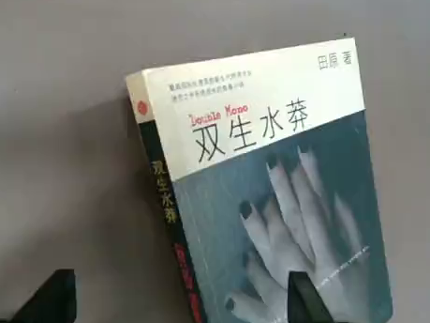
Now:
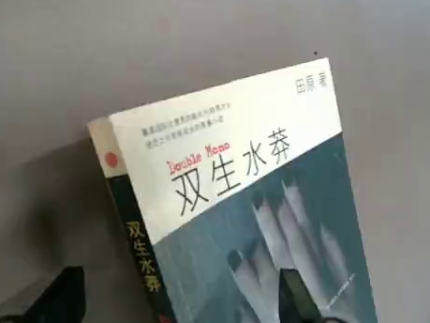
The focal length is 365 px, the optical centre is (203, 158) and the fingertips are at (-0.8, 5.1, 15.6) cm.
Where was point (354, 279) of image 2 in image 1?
[368, 250]
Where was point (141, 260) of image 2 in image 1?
[163, 195]
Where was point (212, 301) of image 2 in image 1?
[222, 240]
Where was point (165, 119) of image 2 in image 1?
[190, 79]
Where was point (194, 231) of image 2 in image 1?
[210, 177]
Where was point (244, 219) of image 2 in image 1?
[258, 175]
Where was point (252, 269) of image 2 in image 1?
[262, 220]
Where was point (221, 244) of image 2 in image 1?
[234, 193]
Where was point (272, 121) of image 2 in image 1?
[291, 92]
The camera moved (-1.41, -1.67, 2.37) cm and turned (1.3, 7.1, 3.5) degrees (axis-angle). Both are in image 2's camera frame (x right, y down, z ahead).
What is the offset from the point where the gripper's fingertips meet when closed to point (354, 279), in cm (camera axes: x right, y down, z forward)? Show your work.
Same point in image 1: (368, 250)
Lens distortion: small
With the camera's turn undone = (368, 250) rotated by (-1.3, -7.1, -3.5) degrees = (322, 246)
Parallax in y = 246 - 279 = -33 px
Pixels from centre = 246 - 158 = 88 px
Depth = (focal length * move down - pixels from centre * move ahead) / parallax = (365 * (-1.67) - 88 * 2.37) / (-33) = (-609.55 - 208.56) / (-33) = -818.11 / (-33) = 24.8 cm
Right of the camera ~ 10.4 cm
Down from the camera ~ 8.3 cm
From the fingertips = (right, down, depth) - fingertips = (10.4, 8.3, 24.8) - (-0.8, 5.1, 15.6) = (11.2, 3.2, 9.2) cm
Between the fingers? no
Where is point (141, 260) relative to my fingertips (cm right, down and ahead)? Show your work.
Same point in image 1: (163, 195)
Lens distortion: small
With the camera's turn undone = (163, 195) rotated by (-1.3, -7.1, -3.5) degrees = (119, 208)
Parallax in y = 208 - 260 = -52 px
Pixels from centre = 208 - 158 = 50 px
Depth = (focal length * move down - pixels from centre * move ahead) / parallax = (365 * (-1.67) - 50 * 2.37) / (-52) = (-609.55 - 118.5) / (-52) = -728.05 / (-52) = 14.0 cm
Right of the camera = (x - centre x) * depth / focal length = (141 - 203) * 14.0 / 365 = -2.4 cm
Down from the camera = (y - centre y) * depth / focal length = (260 - 158) * 14.0 / 365 = 3.9 cm
From the fingertips = (right, down, depth) - fingertips = (-2.4, 3.9, 14.0) - (-0.8, 5.1, 15.6) = (-1.6, -1.2, -1.6) cm
Between the fingers? maybe
